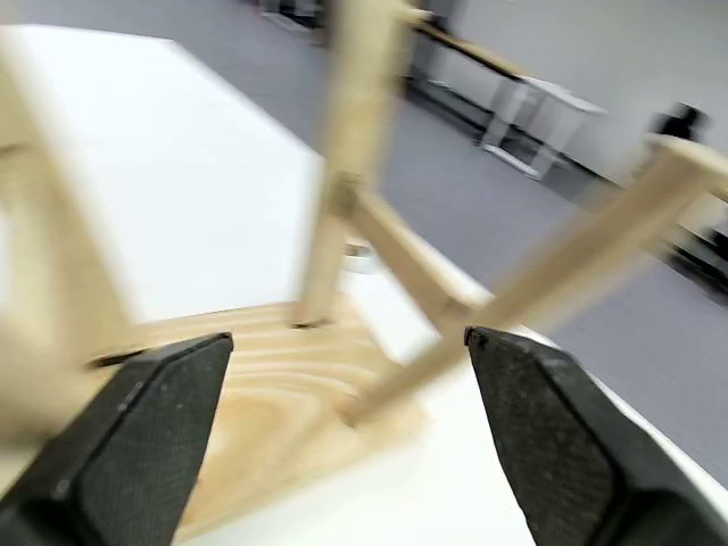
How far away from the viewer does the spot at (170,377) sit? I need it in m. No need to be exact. The spot at (170,377) sits about 0.07 m away.
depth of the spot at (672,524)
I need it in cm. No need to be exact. I'd estimate 5 cm.
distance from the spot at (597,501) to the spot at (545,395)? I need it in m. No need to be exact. Around 0.02 m, point to point.
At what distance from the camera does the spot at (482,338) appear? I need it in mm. Close to 93 mm.
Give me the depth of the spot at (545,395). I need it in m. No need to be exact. The camera is 0.06 m from the spot at (545,395).
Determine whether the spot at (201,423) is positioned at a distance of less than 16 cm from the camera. Yes.
